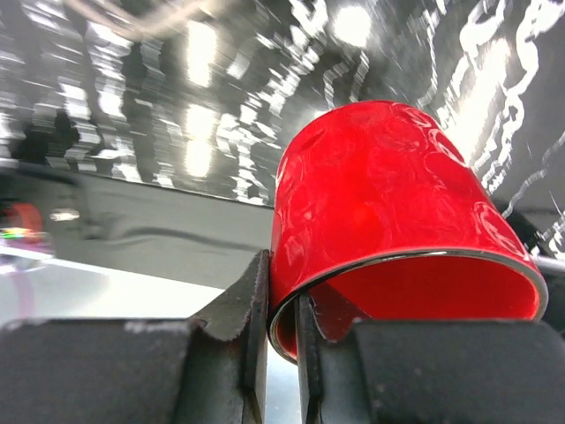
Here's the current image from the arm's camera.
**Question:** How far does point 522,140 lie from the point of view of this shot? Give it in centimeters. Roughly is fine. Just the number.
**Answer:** 30

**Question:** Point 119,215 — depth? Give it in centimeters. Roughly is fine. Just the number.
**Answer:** 37

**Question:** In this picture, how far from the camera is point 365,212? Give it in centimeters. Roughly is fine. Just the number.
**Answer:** 10

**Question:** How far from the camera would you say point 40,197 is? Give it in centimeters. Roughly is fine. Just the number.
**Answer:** 36

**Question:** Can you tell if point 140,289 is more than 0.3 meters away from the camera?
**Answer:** Yes

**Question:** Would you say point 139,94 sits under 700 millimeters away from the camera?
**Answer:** Yes

